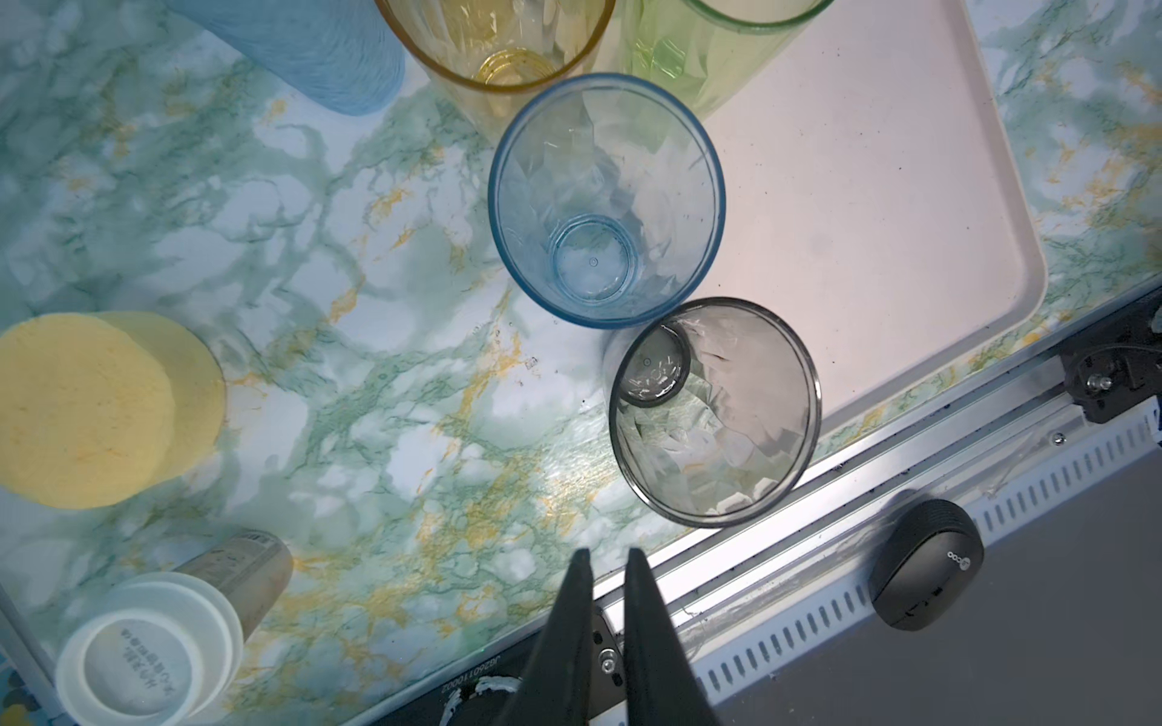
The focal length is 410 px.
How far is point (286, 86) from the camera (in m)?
0.253
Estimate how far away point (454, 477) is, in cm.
28.3
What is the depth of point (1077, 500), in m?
0.339
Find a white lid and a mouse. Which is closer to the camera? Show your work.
White lid: at (151, 659), depth ~ 20.1 cm
Mouse: at (929, 561), depth ~ 29.3 cm
Depths: 20.1 < 29.3
Answer: white lid
